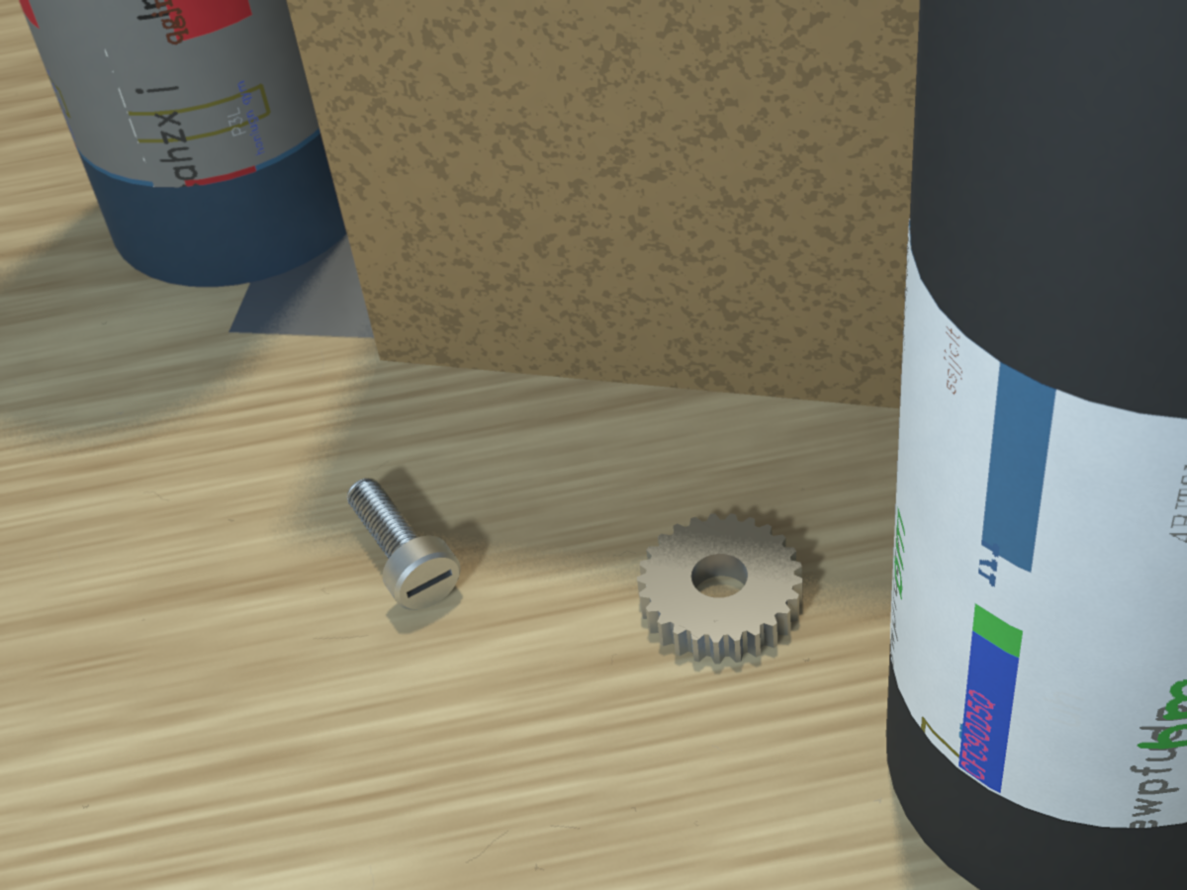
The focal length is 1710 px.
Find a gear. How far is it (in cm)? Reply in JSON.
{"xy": [723, 616], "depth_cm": 42.0}
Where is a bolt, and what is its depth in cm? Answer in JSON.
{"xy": [409, 555], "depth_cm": 43.1}
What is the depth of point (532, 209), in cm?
45.2
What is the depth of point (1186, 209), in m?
0.227
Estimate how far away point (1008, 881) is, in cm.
36.4
